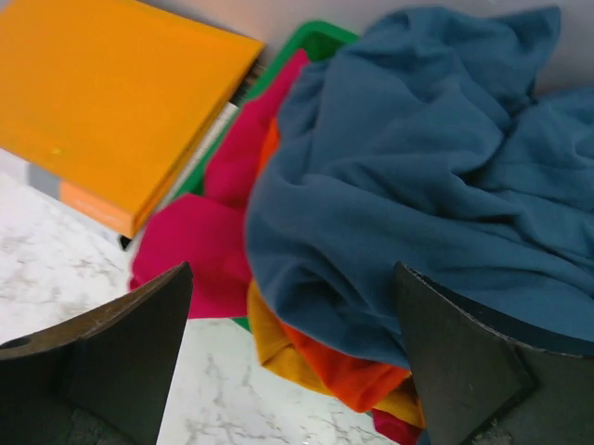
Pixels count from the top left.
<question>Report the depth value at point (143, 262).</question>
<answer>9.7 inches</answer>
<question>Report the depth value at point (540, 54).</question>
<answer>7.7 inches</answer>
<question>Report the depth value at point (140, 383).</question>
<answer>4.0 inches</answer>
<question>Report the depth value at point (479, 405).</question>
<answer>3.1 inches</answer>
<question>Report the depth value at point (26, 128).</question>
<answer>13.9 inches</answer>
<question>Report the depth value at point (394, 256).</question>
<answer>6.0 inches</answer>
